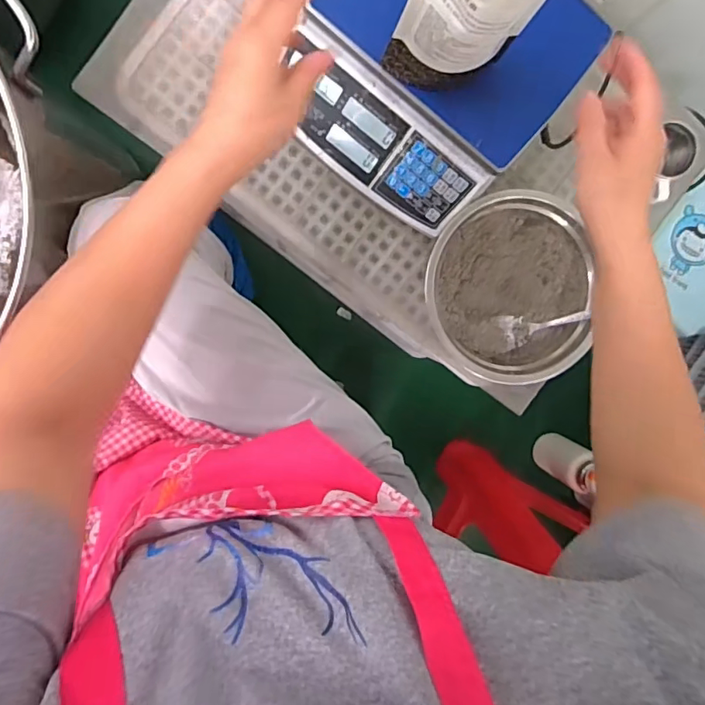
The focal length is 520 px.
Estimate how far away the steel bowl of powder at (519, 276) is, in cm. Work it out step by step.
Edge pixels: (508, 190), (508, 385)
Real size ≈ 24.0 cm
Apparent size = 385 − 190 = 195 px
Depth = focal length × real size / apparent size = 520 × 24.0 / 195 = 64.0 cm
